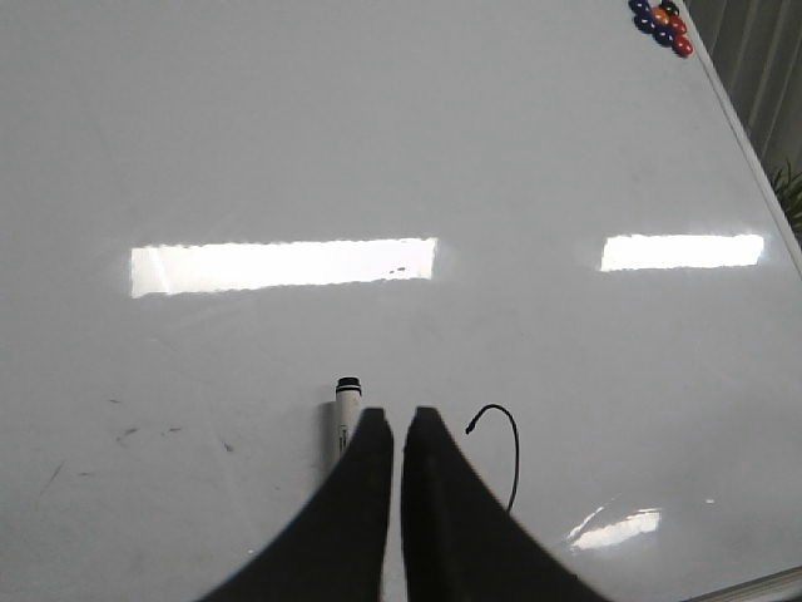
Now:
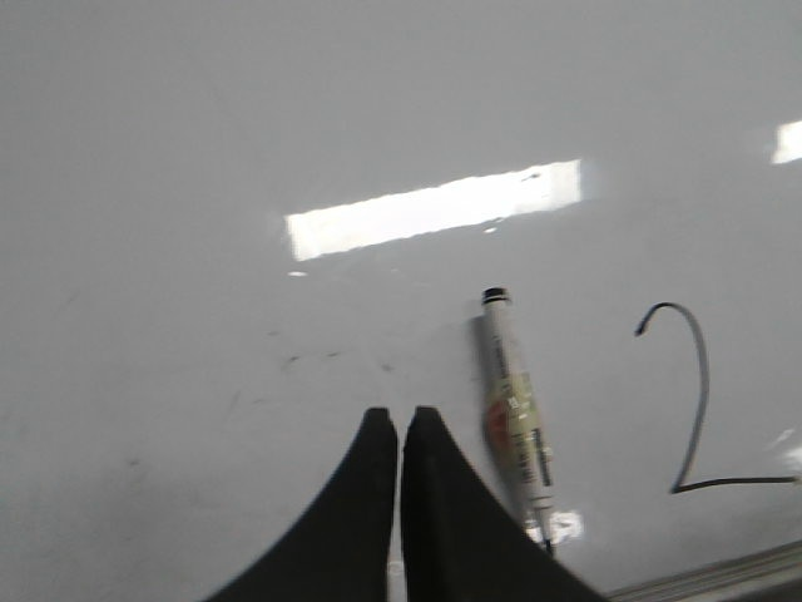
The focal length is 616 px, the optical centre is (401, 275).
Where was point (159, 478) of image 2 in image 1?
out of view
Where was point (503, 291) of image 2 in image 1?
[356, 381]
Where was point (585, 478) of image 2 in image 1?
hidden
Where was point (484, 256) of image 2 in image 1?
[341, 343]
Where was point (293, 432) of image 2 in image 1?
[118, 510]
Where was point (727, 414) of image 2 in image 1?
[533, 512]
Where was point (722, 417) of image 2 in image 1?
[528, 514]
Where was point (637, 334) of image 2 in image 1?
[467, 431]
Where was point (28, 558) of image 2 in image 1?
out of view
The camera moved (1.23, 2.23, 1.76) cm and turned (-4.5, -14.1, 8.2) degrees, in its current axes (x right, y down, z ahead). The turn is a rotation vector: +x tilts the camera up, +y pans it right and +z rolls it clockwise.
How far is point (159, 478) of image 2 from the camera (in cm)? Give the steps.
Same point in image 1: out of view, so can't triangulate
Depth: about 30.3 cm
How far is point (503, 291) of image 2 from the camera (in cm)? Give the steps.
Same point in image 1: (356, 381)
Lens distortion: small
Without the rotation = (356, 381) rotated by (4.5, 14.1, -8.2) degrees = (520, 327)
Parallax in y = 327 - 291 = 36 px
Pixels from centre = 327 - 275 = 52 px
Depth = (focal length * move down - pixels from centre * move ahead) / parallax = (616 * 2.23 - 52 * 1.76) / 36 = (1373.68 - 91.52) / 36 = 1282.16 / 36 = 35.6 cm
